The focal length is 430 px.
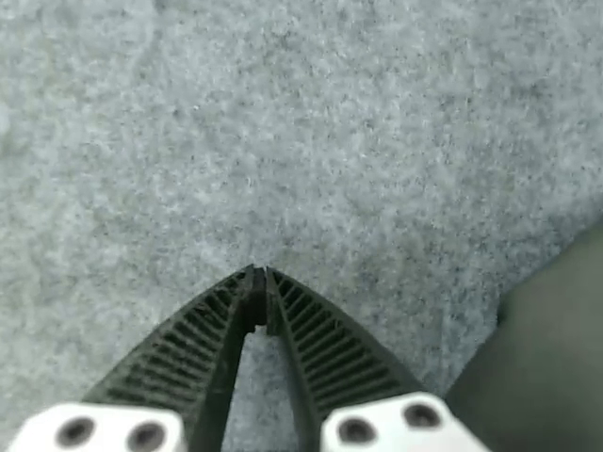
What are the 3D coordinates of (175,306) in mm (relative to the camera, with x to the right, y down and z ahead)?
(-38, 27, 134)

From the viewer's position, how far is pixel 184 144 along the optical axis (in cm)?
13.7

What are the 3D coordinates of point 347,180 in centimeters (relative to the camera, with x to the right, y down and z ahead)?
(1.7, -1.3, 14.0)

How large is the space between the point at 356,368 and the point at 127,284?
7.9 cm

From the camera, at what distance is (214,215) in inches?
5.38

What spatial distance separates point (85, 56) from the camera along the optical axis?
13.6cm

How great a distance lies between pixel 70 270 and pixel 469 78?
14.3 cm

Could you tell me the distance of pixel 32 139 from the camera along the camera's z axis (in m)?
0.134

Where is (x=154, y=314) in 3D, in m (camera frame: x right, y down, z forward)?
(-0.044, 0.029, 0.134)

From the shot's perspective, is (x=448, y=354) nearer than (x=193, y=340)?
No

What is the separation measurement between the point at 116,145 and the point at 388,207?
8.9cm

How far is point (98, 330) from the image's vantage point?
0.132 m

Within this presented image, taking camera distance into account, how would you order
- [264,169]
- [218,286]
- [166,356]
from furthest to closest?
[264,169] > [218,286] > [166,356]

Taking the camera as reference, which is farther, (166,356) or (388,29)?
(388,29)

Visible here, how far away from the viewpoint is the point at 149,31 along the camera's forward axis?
5.43 inches

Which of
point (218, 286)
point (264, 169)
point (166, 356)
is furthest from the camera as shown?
point (264, 169)

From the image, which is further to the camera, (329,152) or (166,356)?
(329,152)

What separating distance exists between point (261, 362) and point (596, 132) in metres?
0.137

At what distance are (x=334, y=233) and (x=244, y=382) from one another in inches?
2.18

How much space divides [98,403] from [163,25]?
0.373 ft

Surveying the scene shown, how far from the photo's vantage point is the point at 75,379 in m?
0.131

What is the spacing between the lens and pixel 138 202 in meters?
0.135

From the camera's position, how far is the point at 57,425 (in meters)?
0.072
